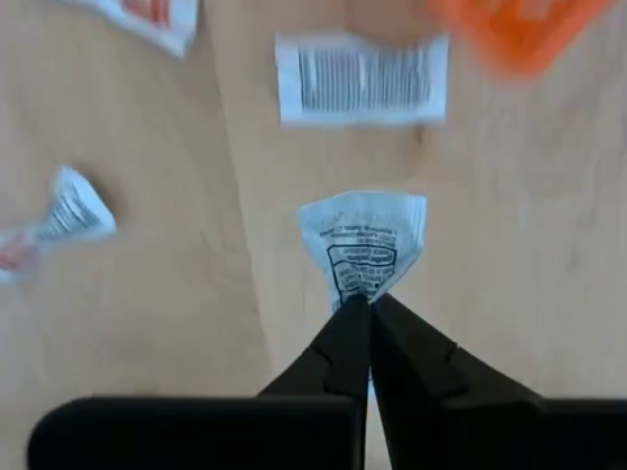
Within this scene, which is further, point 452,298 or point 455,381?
point 452,298

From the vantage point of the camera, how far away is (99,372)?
0.675 ft

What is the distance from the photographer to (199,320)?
194mm

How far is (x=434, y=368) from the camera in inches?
2.54

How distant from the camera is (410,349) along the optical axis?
72mm

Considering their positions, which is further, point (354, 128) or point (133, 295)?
point (133, 295)

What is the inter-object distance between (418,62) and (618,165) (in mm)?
94

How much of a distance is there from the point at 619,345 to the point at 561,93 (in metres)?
0.135

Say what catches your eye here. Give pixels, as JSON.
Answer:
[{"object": "white packet", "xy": [363, 244]}]

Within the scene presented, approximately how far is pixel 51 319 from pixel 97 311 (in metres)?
0.022

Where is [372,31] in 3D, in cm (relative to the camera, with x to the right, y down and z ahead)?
(2.1, -7.1, 14.6)

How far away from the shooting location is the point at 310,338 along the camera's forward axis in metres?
0.200

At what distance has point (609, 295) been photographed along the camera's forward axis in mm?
193

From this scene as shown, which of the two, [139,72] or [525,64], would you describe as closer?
[525,64]

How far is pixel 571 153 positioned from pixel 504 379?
0.139 meters

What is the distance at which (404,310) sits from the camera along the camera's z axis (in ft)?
0.304

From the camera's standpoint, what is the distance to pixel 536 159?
166 millimetres

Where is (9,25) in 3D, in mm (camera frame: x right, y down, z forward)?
(-103, -71, 144)
